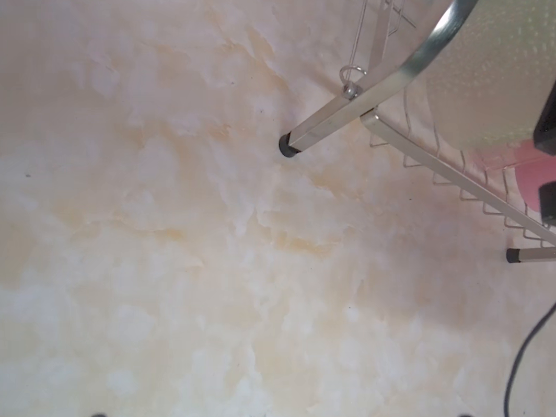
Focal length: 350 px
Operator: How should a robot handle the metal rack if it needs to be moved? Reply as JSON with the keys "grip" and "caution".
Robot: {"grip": "hold the sturdy metal frame rather than the thin wires", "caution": "move it slowly so that the items on it do not fall"}
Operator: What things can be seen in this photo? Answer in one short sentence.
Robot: There is a metal rack with black-tipped legs, a translucent greenish item, something pink, some black parts and a dark cable, all above or on a cream marbled floor.
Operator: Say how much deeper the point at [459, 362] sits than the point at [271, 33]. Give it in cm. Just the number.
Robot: 6.8
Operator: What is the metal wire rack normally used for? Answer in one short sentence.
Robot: It is normally used for storing or holding household items.
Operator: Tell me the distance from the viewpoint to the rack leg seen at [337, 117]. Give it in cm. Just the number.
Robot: 21.1
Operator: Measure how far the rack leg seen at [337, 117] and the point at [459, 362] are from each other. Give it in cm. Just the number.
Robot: 27.6
